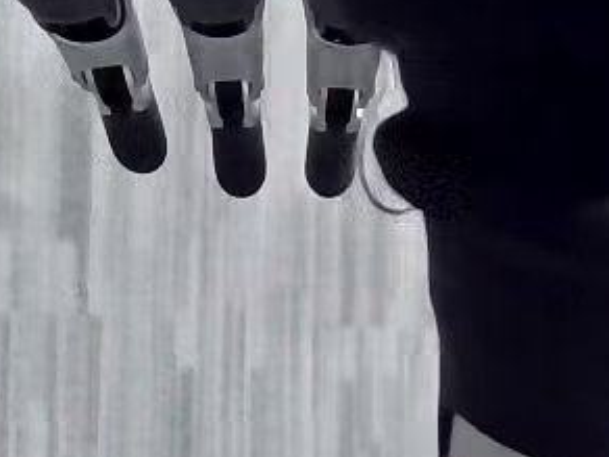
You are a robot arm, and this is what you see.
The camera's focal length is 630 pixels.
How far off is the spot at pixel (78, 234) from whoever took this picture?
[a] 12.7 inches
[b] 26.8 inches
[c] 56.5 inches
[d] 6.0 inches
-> [b] 26.8 inches
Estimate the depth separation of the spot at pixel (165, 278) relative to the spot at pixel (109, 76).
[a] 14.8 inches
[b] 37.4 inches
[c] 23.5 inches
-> [c] 23.5 inches
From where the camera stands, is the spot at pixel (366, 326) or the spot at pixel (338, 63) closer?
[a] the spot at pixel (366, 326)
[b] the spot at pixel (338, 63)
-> [b] the spot at pixel (338, 63)
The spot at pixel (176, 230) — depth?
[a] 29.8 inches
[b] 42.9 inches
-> [a] 29.8 inches
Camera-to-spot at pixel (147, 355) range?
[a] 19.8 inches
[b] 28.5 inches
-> [b] 28.5 inches
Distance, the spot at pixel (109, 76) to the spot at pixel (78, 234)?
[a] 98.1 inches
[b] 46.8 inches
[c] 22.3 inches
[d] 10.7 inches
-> [c] 22.3 inches
